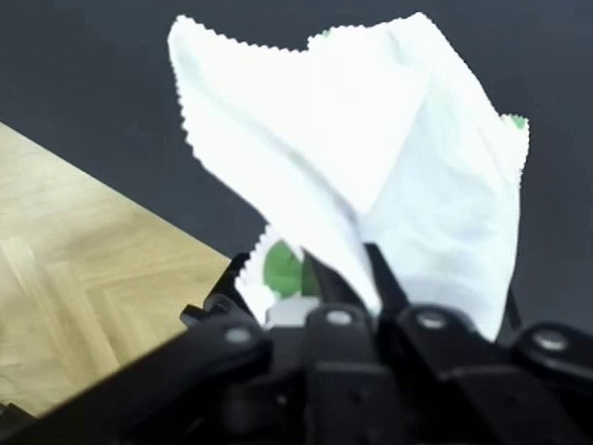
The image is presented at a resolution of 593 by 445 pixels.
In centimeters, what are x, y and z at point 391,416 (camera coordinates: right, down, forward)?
(1.2, 2.5, 9.6)

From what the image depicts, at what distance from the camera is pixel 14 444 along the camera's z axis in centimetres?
9.0

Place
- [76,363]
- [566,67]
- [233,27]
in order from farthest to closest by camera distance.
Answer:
[76,363] > [233,27] > [566,67]

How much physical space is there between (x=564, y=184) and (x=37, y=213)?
55.34 inches

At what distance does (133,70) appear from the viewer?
0.610 meters

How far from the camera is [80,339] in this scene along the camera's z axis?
1.854 meters

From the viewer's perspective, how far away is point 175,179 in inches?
25.55

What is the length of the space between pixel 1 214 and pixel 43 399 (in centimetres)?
58.8

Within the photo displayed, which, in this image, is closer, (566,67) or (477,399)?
(477,399)

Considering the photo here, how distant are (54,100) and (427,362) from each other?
0.595 m

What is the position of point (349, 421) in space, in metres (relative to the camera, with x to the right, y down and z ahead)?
(0.007, 0.025, 0.094)

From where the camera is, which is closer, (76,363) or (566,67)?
(566,67)

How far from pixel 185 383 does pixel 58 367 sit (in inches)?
77.14

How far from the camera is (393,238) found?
168mm

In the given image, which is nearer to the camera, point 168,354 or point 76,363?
point 168,354

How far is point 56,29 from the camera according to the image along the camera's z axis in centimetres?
61.0

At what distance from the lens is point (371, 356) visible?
0.385 feet

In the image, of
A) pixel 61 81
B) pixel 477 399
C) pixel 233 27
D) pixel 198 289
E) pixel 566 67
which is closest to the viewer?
pixel 477 399

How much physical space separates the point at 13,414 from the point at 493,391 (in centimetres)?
217.1

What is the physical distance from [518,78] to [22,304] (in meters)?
1.615

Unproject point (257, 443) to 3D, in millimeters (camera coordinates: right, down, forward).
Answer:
(-7, 38, 124)

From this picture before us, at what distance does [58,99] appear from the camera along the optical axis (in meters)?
0.642

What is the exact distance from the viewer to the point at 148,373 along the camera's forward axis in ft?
0.352
